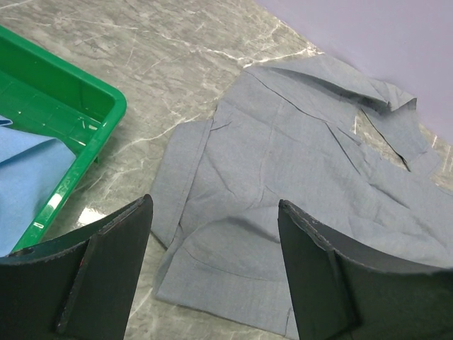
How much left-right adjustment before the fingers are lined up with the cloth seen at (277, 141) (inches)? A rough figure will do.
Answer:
right 3 in
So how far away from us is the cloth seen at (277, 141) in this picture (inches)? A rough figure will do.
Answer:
roughly 16 in
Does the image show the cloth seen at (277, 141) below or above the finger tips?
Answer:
above
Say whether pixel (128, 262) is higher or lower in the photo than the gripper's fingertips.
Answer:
lower
